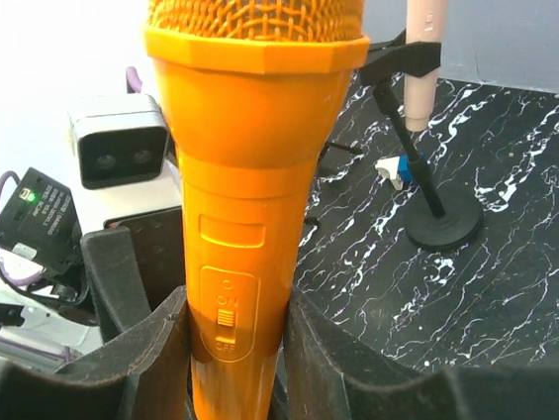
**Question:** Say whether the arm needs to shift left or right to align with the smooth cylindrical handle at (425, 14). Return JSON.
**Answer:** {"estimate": "right"}

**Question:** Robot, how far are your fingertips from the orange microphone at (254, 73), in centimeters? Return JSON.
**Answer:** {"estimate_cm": 9.3}

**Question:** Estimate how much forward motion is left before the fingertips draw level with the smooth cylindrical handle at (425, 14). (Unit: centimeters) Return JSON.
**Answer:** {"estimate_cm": 29.9}

